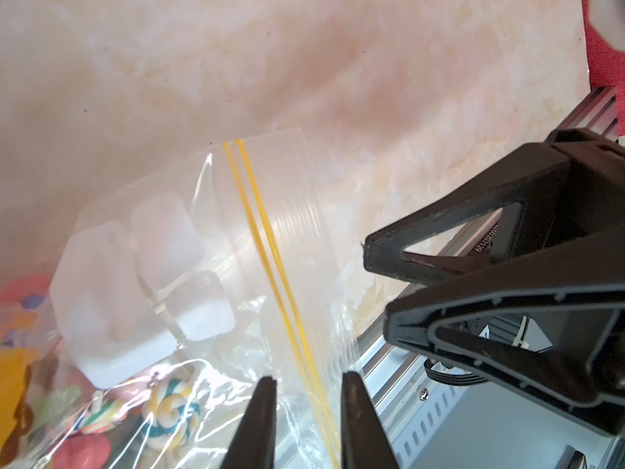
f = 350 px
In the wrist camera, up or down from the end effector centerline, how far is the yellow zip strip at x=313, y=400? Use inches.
down by 0.8

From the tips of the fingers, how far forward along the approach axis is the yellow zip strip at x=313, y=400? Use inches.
0.4

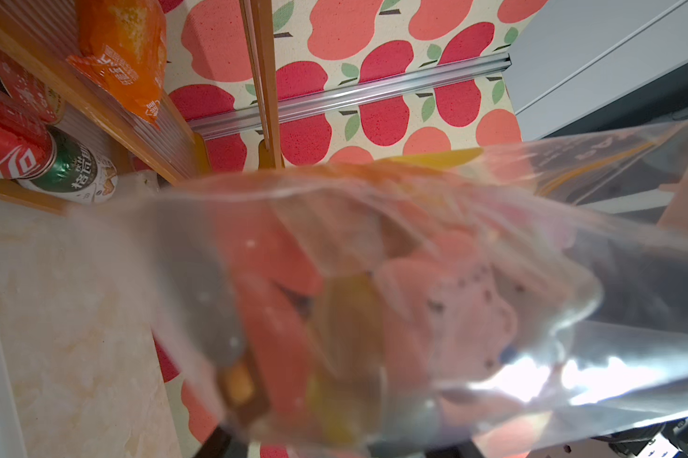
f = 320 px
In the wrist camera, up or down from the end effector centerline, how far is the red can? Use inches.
up by 1.8

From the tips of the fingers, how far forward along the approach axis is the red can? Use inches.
7.5

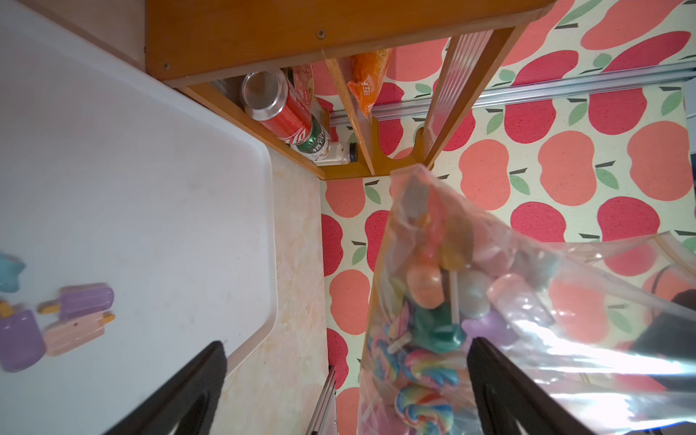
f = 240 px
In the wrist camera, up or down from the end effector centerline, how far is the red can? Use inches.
up by 2.5

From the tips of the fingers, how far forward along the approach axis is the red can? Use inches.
9.7

